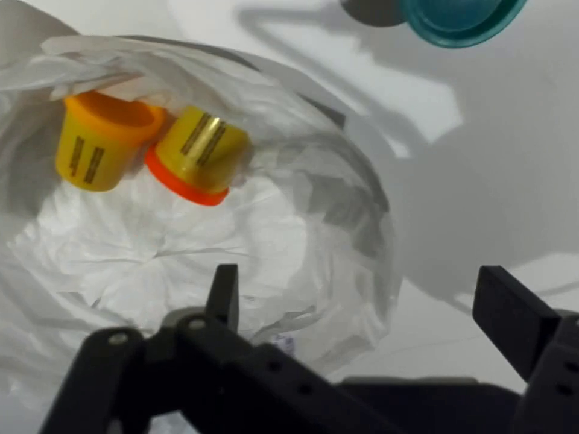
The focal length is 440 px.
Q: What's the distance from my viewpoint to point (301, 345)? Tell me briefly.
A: In this image, the depth of point (301, 345) is roughly 28.9 cm.
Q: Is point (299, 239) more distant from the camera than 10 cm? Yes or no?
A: yes
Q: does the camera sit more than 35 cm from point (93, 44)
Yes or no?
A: no
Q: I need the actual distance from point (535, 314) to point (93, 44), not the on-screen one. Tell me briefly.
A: Measured point to point, point (535, 314) and point (93, 44) are 19.9 cm apart.
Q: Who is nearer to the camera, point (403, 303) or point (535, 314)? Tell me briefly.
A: Between point (403, 303) and point (535, 314), the one that comes first in depth is point (535, 314).
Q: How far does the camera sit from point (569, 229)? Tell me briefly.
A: The camera is separated from point (569, 229) by 30.5 cm.
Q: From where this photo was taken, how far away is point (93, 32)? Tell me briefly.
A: Seen from the camera, point (93, 32) lies at a depth of 23.7 cm.
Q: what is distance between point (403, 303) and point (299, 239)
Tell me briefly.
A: A straight line from point (403, 303) to point (299, 239) would be 10.4 cm long.
